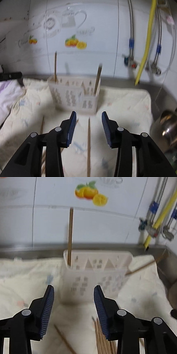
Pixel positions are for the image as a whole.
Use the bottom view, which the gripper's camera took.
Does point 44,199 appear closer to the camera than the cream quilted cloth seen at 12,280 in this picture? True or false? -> true
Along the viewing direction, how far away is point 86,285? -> about 0.297 m
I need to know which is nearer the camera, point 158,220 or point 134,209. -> point 134,209
